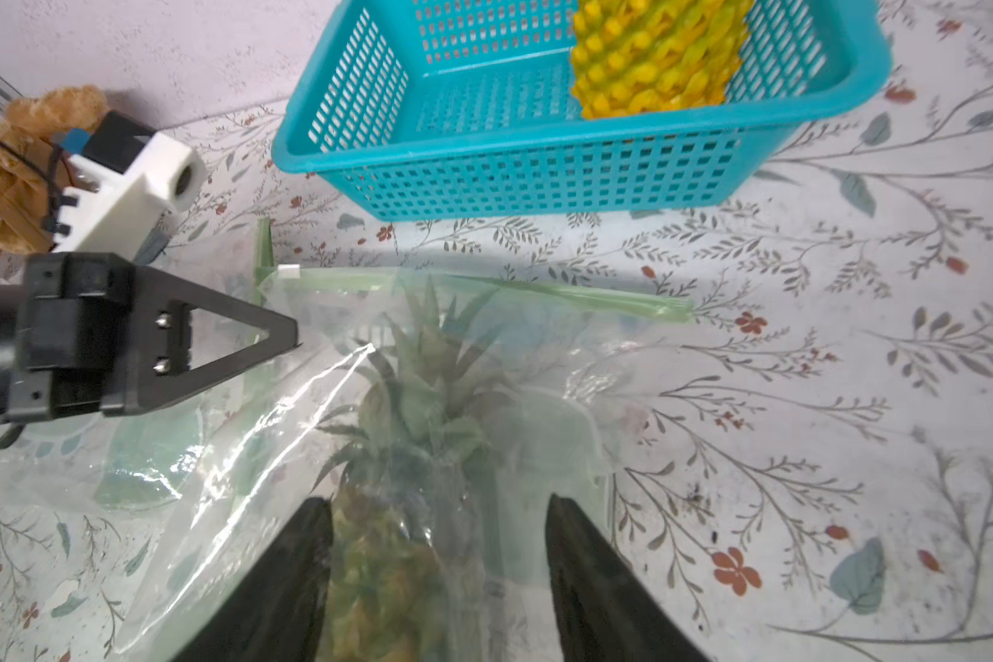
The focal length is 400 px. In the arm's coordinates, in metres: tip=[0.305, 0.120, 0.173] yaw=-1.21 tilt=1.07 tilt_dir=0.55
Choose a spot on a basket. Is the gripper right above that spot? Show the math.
Basket: pixel (433, 117)
Spot straight below the gripper: (534, 554)
Offset right in the picture ≈ -0.060 m
Offset up in the picture ≈ 0.369 m
Picture right, in the arm's axes = (cos(yaw), sin(yaw)) = (cos(-1.21), sin(-1.21)) = (0.353, -0.936)
Picture up, in the arm's axes = (-sin(yaw), cos(yaw)) = (0.936, 0.353)
Move = offset right × picture right + offset up × picture up = -0.060 × (0.353, -0.936) + 0.369 × (0.936, 0.353) = (0.324, 0.186) m
New position = tip + move = (0.305, 0.120) + (0.324, 0.186) = (0.629, 0.306) m
Distance to move = √(0.324² + 0.186²) = 0.374 m
Lined up (within 0.02 m)? 0.374 ≥ 0.02, so no
